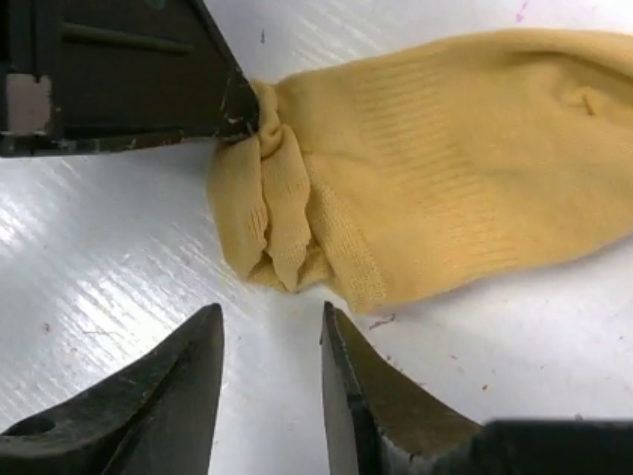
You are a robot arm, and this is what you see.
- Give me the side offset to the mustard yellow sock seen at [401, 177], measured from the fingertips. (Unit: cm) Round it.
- right 4 cm
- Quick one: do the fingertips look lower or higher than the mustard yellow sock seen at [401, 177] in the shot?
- lower
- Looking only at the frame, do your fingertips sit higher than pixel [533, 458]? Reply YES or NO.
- YES
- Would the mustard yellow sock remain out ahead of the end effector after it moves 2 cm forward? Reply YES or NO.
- YES
